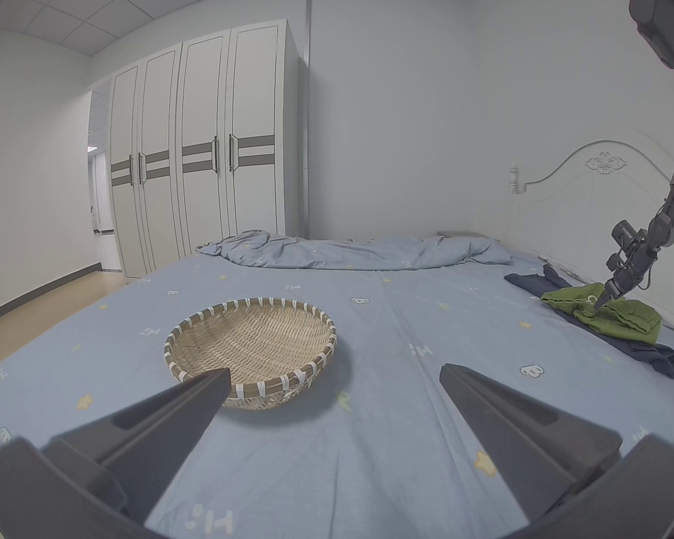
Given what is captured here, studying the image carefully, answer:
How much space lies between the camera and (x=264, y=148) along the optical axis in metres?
1.256

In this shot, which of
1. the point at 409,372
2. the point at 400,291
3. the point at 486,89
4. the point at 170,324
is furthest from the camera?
the point at 486,89

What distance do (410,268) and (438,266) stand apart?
0.480 feet

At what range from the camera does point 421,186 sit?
70.59 inches

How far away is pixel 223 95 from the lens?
3.718ft

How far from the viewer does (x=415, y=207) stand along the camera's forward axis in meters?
1.846

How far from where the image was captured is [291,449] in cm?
23.5

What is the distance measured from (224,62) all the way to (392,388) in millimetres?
1884

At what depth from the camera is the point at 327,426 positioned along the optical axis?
0.892 feet

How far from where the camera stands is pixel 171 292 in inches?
25.92

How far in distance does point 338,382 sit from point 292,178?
1.495 meters

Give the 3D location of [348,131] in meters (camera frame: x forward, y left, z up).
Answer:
(1.668, -0.091, 1.119)

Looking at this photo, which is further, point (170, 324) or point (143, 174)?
point (143, 174)

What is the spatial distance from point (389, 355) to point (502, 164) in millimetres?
1732

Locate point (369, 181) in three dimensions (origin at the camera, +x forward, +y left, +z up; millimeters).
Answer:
(1792, -266, 726)

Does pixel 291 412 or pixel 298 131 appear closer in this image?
pixel 291 412

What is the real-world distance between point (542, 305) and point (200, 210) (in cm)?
185.3

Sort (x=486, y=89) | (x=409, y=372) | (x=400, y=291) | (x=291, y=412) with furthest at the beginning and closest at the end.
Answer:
(x=486, y=89) > (x=400, y=291) > (x=409, y=372) > (x=291, y=412)

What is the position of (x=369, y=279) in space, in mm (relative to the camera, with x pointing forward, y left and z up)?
(797, -113, -35)

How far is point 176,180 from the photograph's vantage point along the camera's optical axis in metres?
1.311

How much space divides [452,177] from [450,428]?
200.4cm

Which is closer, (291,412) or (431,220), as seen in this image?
(291,412)

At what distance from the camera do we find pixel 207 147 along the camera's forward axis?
4.081 feet
